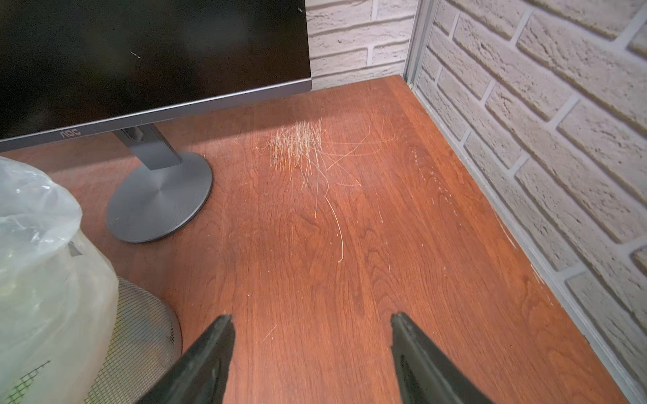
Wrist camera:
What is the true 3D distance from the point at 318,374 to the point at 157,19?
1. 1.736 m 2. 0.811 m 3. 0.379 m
3
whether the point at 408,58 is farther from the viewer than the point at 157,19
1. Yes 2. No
1
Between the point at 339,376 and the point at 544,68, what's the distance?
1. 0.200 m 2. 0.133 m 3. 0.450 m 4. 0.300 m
3
